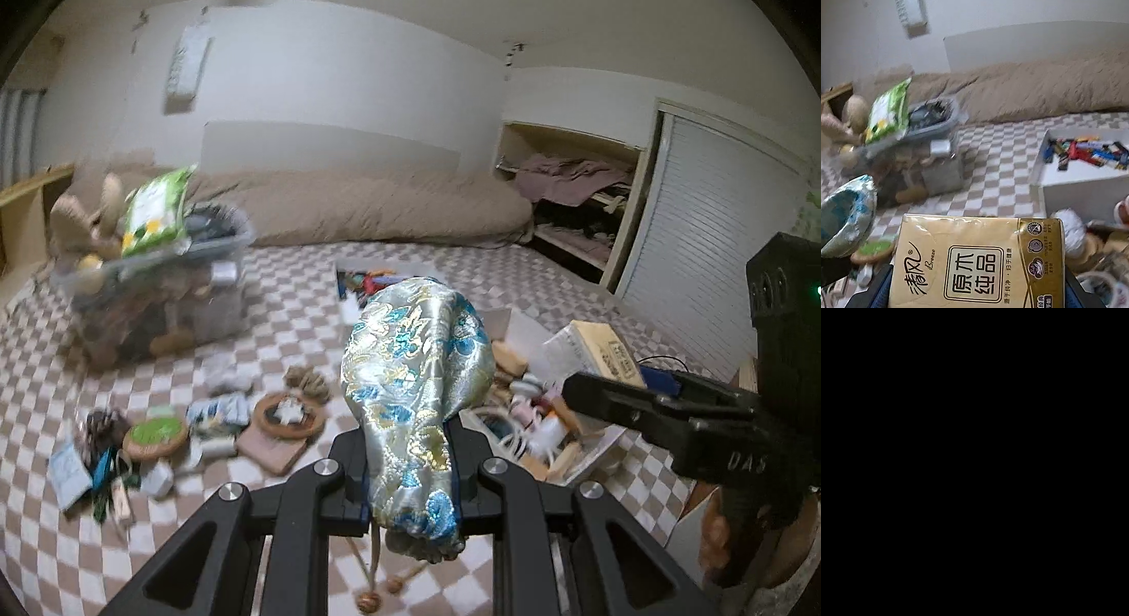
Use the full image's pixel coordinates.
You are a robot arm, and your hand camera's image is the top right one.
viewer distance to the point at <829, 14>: 1.223 m
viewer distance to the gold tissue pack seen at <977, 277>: 0.087 m
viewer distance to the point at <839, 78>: 1.412 m
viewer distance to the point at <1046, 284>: 0.083 m
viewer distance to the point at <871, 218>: 0.142 m
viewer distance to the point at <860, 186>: 0.150 m
